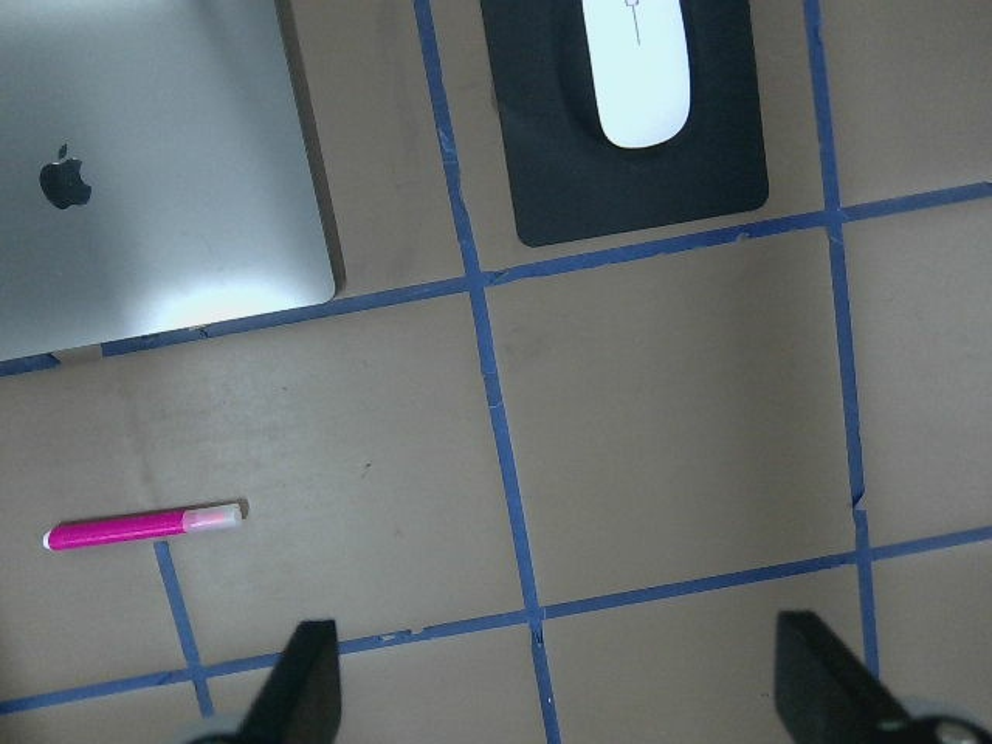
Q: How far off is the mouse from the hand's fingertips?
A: 15.0 inches
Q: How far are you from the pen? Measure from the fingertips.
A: 16.6 inches
